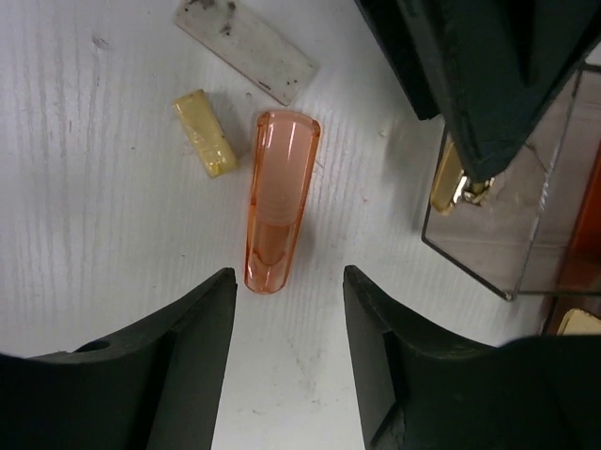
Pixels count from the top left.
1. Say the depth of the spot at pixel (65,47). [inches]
around 6 in
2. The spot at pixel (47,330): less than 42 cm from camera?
yep
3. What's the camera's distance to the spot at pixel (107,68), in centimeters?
around 15 cm
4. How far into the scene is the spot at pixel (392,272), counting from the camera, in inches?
around 8 in
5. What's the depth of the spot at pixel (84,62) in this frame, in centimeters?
around 15 cm
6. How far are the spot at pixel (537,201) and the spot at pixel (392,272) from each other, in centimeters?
around 9 cm
